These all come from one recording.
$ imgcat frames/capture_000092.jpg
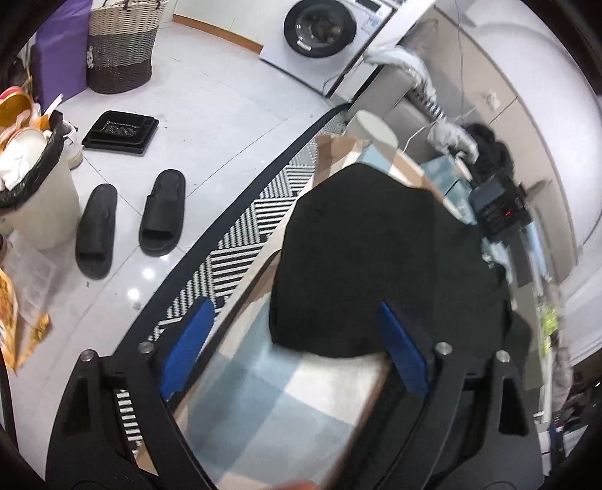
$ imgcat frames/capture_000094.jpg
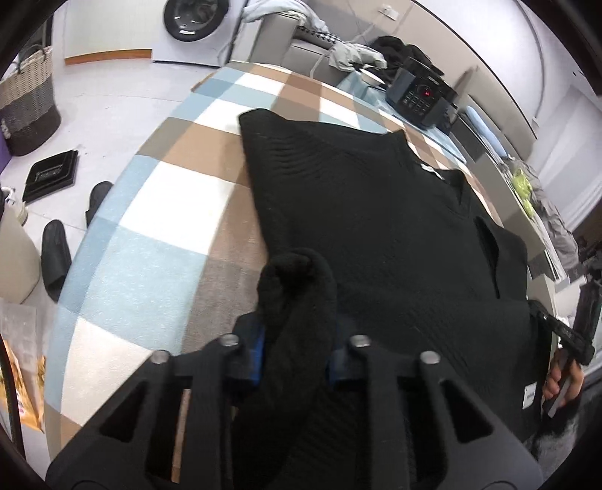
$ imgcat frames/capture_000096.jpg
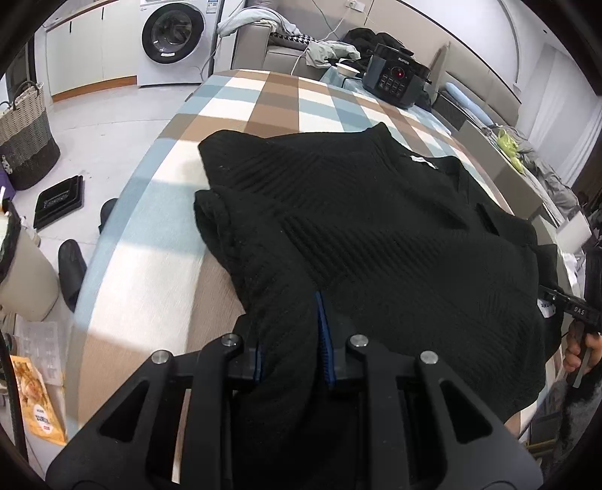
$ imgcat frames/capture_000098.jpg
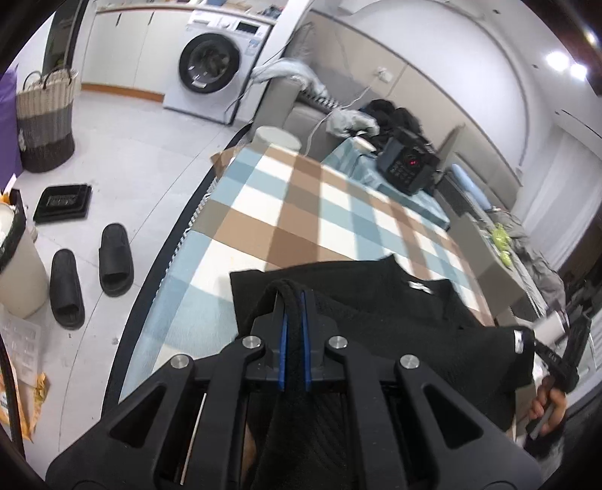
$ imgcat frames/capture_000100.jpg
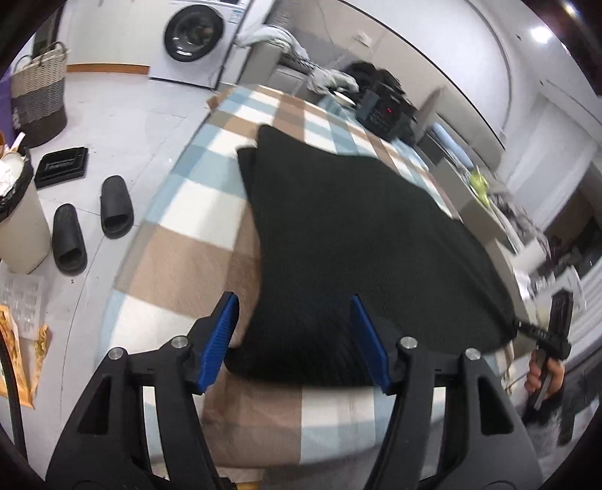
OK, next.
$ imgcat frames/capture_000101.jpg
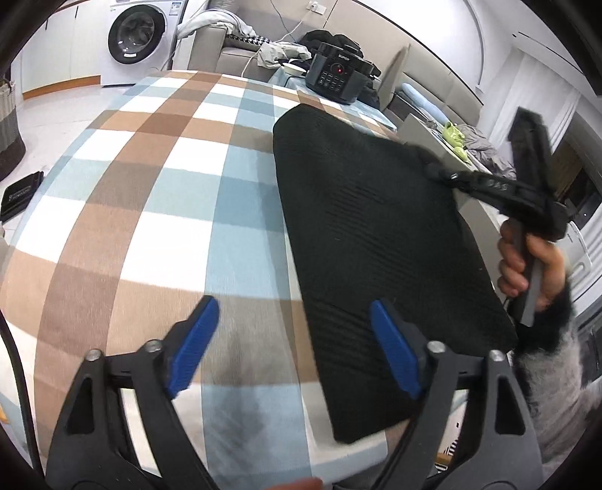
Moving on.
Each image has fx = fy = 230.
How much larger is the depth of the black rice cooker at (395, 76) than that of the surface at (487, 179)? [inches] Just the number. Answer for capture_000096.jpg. 11.3
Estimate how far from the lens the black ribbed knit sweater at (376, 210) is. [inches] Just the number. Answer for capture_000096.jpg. 8.6
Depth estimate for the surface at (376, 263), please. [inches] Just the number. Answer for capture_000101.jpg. 8.2
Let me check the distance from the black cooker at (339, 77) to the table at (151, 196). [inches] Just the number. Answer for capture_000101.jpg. 39.2
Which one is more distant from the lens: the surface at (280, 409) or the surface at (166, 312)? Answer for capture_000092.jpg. surface at (166, 312)
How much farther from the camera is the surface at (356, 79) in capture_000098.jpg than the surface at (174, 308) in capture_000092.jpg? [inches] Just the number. 58.9
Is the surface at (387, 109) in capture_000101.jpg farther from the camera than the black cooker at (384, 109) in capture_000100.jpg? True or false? true
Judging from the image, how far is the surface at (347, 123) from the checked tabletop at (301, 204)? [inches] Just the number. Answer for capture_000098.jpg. 50.6
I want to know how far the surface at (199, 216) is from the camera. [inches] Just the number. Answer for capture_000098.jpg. 12.0
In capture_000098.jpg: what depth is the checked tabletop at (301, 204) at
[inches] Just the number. 16.9
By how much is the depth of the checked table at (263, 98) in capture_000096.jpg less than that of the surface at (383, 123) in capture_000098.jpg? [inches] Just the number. 55.2
